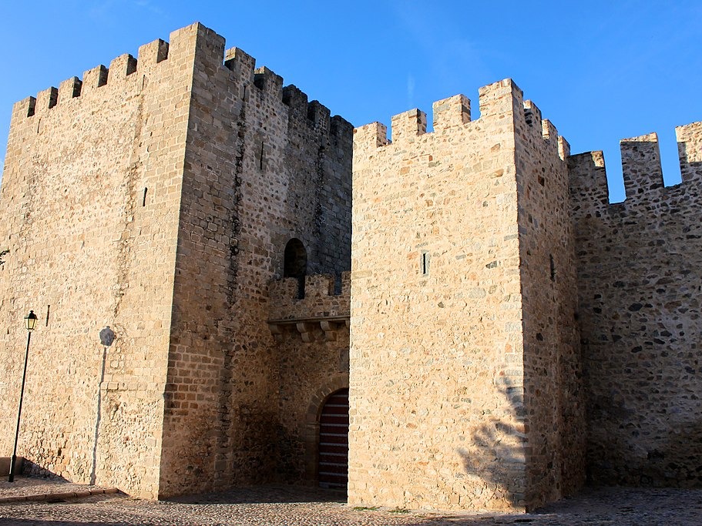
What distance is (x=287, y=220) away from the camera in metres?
12.3

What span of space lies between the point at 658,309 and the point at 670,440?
1.89m

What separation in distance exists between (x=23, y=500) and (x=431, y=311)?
600cm

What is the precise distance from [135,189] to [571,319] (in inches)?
292

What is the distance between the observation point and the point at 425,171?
29.7 ft

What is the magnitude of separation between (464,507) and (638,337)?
400cm

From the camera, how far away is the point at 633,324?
9.75 metres

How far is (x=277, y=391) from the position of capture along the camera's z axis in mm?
11517

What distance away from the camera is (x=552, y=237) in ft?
30.5

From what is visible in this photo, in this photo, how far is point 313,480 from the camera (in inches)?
430

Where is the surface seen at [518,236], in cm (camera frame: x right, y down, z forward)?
(209, -34, 804)

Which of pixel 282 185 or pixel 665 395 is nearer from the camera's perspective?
pixel 665 395

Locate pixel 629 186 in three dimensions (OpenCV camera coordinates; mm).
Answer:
(4415, -1208, 10254)

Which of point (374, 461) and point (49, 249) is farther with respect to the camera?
point (49, 249)

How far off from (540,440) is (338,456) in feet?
13.1

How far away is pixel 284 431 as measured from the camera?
37.2ft

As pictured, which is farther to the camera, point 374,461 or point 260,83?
point 260,83

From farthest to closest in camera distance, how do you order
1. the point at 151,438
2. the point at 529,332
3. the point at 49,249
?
the point at 49,249, the point at 151,438, the point at 529,332

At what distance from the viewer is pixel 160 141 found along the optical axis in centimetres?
1085

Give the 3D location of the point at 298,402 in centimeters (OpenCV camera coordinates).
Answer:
(-92, 245, 1129)

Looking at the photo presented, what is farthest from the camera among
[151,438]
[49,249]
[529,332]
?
[49,249]

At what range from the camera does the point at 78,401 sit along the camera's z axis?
1060 cm

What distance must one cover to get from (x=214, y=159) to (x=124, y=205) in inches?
69.5
